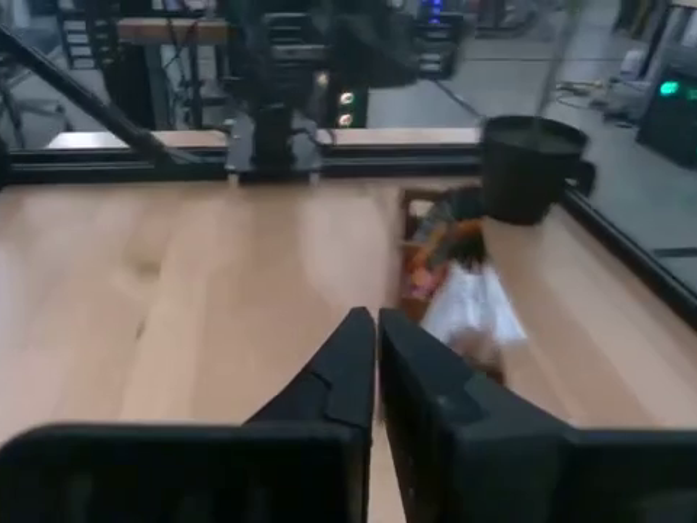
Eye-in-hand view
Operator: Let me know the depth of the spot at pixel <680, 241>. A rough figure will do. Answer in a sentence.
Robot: The picture puts the spot at pixel <680, 241> at a depth of 197 centimeters.
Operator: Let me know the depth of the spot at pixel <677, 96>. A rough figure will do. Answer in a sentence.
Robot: The picture puts the spot at pixel <677, 96> at a depth of 264 centimeters.
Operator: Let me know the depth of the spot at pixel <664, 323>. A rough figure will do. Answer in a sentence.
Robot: The picture puts the spot at pixel <664, 323> at a depth of 44 centimeters.
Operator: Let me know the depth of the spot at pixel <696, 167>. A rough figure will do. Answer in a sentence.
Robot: The picture puts the spot at pixel <696, 167> at a depth of 263 centimeters.
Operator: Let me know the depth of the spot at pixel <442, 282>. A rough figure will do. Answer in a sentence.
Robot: The picture puts the spot at pixel <442, 282> at a depth of 36 centimeters.
